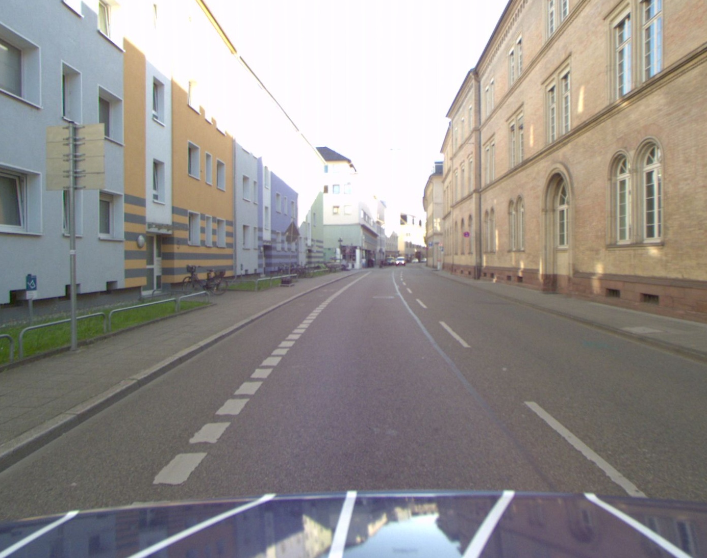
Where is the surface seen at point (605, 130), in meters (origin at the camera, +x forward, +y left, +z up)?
(14.08, -7.75, 4.59)

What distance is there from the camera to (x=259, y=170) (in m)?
28.1

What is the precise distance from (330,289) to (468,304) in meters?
9.14

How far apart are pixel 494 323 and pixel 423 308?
10.0 feet

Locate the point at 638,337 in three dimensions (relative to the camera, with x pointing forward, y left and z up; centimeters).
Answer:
(950, -581, -117)

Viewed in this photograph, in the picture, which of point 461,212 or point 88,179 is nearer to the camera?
point 88,179

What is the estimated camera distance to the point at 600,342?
373 inches

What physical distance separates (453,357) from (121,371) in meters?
5.03

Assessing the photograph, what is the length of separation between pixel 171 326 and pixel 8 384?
4649 millimetres

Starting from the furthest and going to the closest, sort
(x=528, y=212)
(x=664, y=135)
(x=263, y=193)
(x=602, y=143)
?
(x=263, y=193)
(x=528, y=212)
(x=602, y=143)
(x=664, y=135)

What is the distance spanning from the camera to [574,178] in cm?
1642

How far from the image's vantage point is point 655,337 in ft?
30.8

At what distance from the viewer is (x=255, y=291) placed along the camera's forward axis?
19.7m

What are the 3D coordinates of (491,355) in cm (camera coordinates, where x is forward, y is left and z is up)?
(786, -232, -127)

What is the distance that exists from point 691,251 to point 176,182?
1580cm

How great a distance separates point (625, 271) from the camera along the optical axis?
1318 cm

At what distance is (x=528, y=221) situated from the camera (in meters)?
21.4

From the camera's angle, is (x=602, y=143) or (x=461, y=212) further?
(x=461, y=212)

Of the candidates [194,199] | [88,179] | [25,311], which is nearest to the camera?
[88,179]

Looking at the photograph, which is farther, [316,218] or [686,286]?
[316,218]

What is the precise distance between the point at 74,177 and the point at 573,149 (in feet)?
51.5

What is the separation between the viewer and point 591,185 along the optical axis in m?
15.1

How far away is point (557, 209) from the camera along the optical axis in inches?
749
